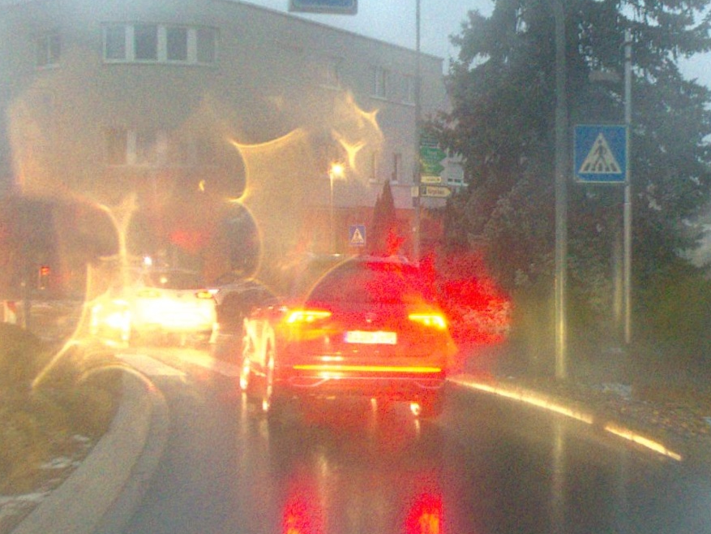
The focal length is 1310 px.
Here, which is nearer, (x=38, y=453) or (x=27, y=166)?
(x=38, y=453)

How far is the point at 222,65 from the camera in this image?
1912 inches

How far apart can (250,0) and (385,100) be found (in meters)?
11.3

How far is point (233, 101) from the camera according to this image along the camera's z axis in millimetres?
48751

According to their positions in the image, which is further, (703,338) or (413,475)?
(703,338)

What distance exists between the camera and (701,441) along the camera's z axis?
10.8 metres

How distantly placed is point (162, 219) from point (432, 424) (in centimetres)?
3622

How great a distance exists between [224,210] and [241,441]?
34229mm

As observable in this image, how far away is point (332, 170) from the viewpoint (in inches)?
2158

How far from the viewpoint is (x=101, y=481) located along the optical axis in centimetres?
900

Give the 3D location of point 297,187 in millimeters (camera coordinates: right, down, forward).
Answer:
(-2230, -3003, 52385)

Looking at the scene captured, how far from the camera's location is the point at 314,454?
12.4 metres

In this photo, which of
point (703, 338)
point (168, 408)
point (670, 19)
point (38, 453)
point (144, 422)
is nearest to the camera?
point (38, 453)

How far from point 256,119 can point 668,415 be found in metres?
37.8

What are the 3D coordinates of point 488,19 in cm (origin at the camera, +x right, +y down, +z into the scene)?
(306, -544, 3010)

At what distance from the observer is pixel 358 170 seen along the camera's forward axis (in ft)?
184

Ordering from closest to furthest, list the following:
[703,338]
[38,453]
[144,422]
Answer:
[38,453], [144,422], [703,338]

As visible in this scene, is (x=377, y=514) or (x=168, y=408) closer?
(x=377, y=514)

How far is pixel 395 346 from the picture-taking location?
497 inches

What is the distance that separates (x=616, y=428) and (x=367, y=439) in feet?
8.21

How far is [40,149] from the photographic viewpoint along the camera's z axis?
656 inches

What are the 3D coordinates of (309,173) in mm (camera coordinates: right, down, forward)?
(-1822, -3561, 52981)

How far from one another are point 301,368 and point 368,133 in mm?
45119
